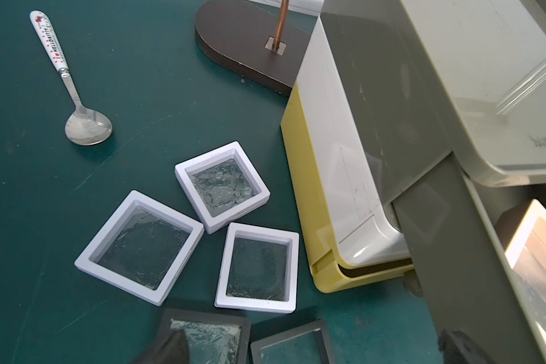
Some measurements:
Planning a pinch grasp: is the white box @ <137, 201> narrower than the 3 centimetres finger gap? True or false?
False
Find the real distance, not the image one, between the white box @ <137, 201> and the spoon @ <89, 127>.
8.5 centimetres
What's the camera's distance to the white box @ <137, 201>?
25.1 centimetres
